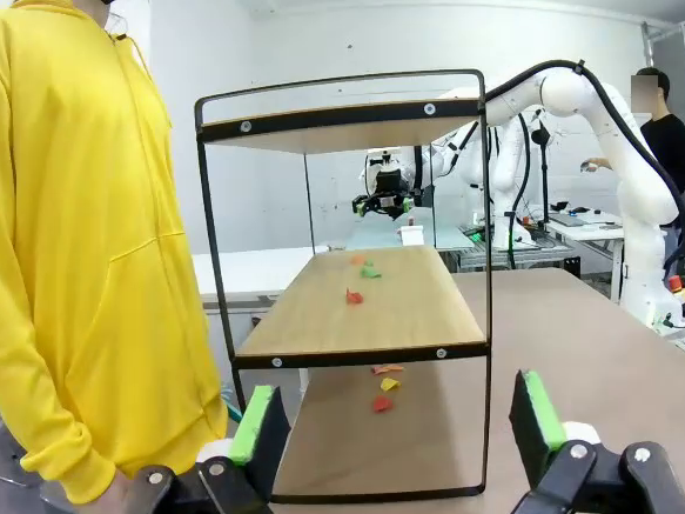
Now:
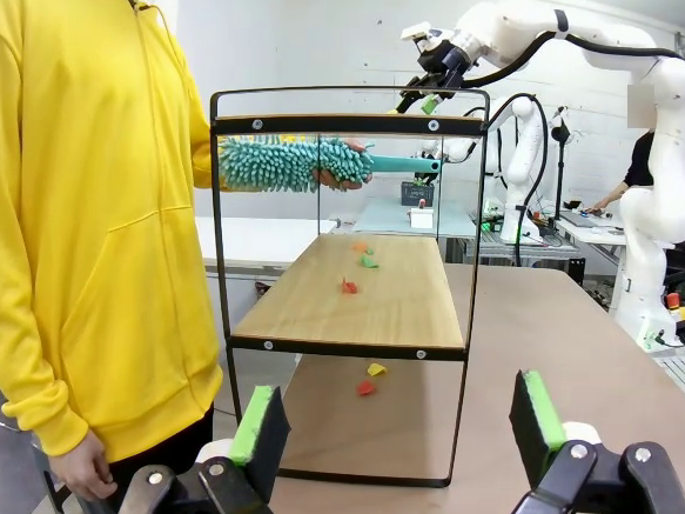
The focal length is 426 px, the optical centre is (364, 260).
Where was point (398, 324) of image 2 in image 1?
[412, 326]
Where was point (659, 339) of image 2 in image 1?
[667, 322]
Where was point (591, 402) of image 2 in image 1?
[614, 390]
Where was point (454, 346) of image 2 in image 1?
[475, 340]
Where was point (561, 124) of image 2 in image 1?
[540, 126]
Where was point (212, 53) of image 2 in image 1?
[187, 90]
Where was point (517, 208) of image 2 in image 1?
[506, 215]
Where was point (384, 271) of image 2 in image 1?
[388, 279]
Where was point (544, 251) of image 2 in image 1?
[538, 254]
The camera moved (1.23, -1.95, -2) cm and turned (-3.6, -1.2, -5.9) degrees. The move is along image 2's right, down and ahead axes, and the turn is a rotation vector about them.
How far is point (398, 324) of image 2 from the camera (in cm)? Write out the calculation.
Match in image 1: (412, 326)
Lens distortion: small
Without the rotation = (412, 326) rotated by (3.6, 1.2, 5.9) degrees = (415, 304)
Disparity in y = 304 − 324 = -20 px
Pixels from centre = 304 − 260 = 44 px
Depth = (focal length × move down − pixels from centre × move ahead) / disparity = (426 × (-1.95) − 44 × (-2)) / (-20) = (-830.7 − (-88)) / (-20) = -742.7 / (-20) = 37.1 cm
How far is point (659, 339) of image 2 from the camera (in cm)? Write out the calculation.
Match in image 1: (667, 322)
Lens distortion: too large to triangulate
Depth by eye ≈ 88.0 cm
